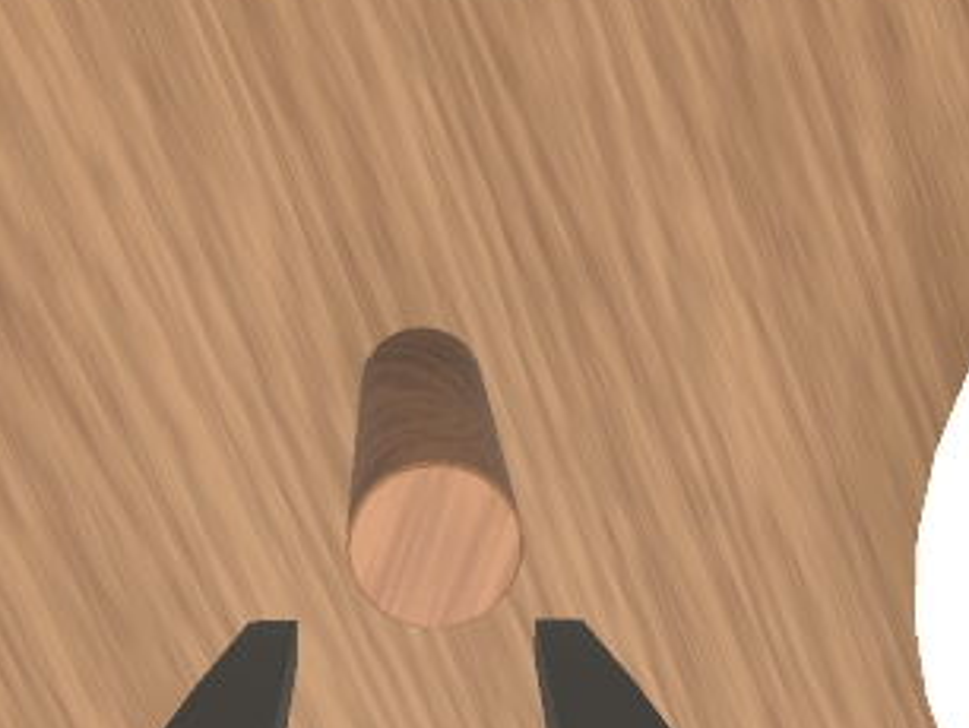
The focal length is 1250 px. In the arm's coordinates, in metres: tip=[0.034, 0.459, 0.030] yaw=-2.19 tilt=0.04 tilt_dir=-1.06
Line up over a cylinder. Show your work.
Cylinder: pixel (429, 485)
Where the gripper would land: (412, 531)
Offset right in the image ~ 0.003 m
Offset up in the image ~ 0.007 m
Image right, in the arm's axes = (cos(yaw), sin(yaw)) = (cos(-2.19), sin(-2.19)) = (-0.580, -0.814)
Image up, in the arm's axes = (-sin(yaw), cos(yaw)) = (0.814, -0.580)
Move = offset right * image right + offset up * image up = 0.003 * (-0.580, -0.814) + 0.007 * (0.814, -0.580) = (0.004, -0.007) m
New position = tip + move = (0.034, 0.459) + (0.004, -0.007) = (0.038, 0.452) m
Length of the move = sqrt(0.004**2 + (-0.007)**2) = 0.008 m
Already lined up (within 0.02 m)? 0.008 < 0.02, so yes
